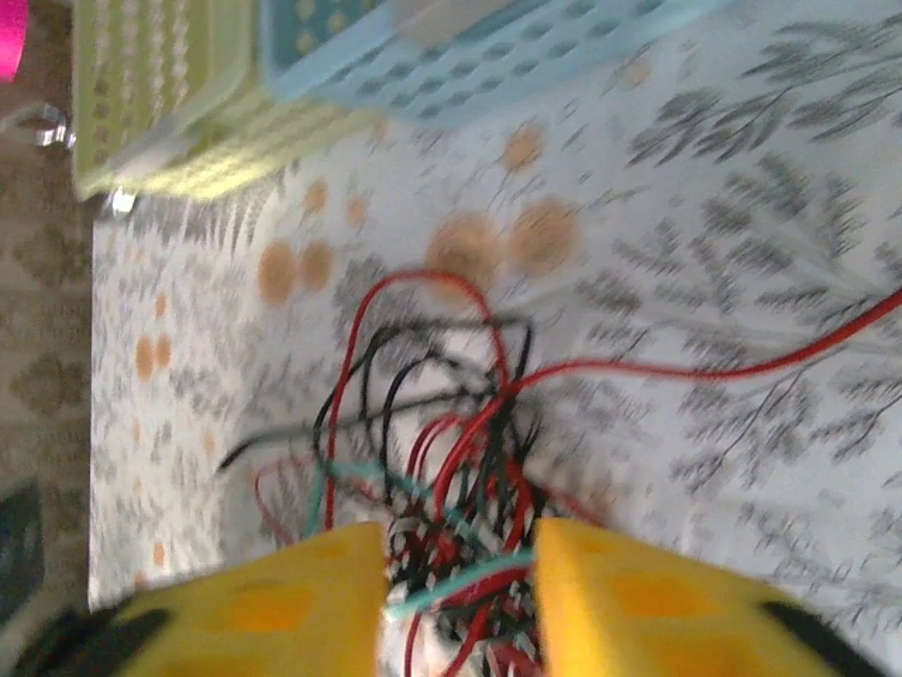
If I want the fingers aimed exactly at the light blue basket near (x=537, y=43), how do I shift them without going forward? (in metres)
0.026 metres right, 0.083 metres up.

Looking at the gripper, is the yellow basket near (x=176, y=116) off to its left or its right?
Left.

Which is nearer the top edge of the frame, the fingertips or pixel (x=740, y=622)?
The fingertips.

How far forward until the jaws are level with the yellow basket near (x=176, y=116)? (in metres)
0.188 metres.

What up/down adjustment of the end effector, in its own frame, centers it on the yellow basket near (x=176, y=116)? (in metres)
0.059 metres up.

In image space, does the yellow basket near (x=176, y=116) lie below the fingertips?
No.

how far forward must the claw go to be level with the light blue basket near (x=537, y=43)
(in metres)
0.128 metres.

